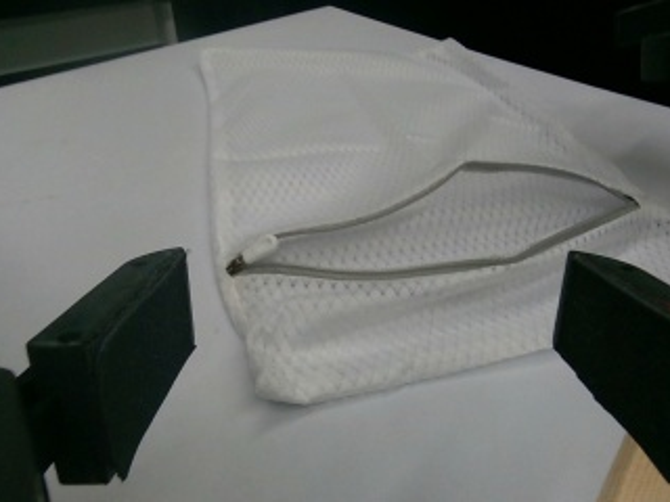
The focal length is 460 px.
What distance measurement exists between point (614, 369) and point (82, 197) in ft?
0.958

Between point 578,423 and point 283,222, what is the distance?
7.07 inches

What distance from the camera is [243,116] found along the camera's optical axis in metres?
0.364

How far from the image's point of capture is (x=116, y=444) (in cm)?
6.5

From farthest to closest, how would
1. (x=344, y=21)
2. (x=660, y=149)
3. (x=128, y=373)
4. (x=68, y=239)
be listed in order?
(x=344, y=21), (x=660, y=149), (x=68, y=239), (x=128, y=373)

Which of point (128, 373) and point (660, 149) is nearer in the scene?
point (128, 373)

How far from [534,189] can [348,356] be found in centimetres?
18.9

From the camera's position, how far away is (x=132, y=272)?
0.084m

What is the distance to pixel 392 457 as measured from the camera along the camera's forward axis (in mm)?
176

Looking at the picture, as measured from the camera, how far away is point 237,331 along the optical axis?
211 millimetres

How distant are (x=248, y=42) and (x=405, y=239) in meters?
0.348

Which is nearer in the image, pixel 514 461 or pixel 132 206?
pixel 514 461

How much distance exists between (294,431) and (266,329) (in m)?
0.046

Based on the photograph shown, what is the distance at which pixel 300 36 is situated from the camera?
1.703 ft

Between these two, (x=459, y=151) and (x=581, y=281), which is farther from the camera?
(x=459, y=151)

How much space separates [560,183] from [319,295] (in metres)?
0.200

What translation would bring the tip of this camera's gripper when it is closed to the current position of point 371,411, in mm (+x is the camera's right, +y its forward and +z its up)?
(7, 75, -59)

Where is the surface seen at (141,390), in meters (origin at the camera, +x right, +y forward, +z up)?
(-0.032, 0.073, -0.023)

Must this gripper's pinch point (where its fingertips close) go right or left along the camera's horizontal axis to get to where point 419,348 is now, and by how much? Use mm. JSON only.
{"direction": "right", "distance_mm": 31}

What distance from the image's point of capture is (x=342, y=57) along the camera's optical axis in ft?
1.500

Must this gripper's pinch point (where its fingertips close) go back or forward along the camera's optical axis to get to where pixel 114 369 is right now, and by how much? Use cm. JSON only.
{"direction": "back", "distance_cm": 4.8}

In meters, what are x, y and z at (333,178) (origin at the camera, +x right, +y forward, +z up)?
(-0.001, 0.308, 0.049)

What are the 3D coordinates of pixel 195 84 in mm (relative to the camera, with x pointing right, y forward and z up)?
(-127, 411, 151)

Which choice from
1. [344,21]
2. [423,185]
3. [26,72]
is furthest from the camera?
[26,72]

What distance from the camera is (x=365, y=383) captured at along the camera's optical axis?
0.644ft

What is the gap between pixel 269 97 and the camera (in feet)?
1.287

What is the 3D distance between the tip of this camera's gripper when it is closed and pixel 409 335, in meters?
0.111
